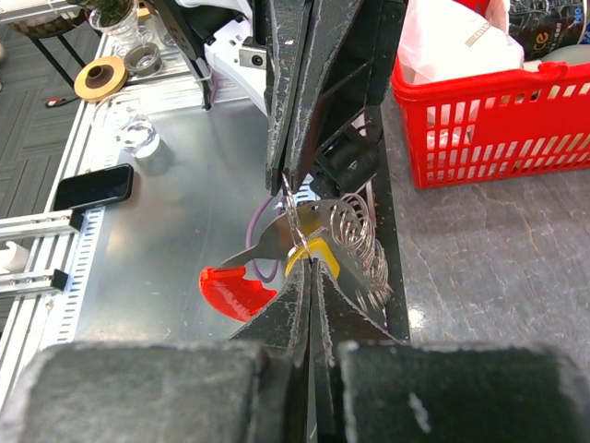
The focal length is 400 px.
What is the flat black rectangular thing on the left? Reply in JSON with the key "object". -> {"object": "smartphone"}
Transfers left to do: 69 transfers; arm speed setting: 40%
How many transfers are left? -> There are 69 transfers left to do.
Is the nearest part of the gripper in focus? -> No, it's blurry.
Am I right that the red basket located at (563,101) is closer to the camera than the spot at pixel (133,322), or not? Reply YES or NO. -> YES
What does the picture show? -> A gripper's dark jaws and another robot arm's black gripper meet at a thin, clear strand above a metal work surface, with a phone, a coil of wire and a red basket nearby.
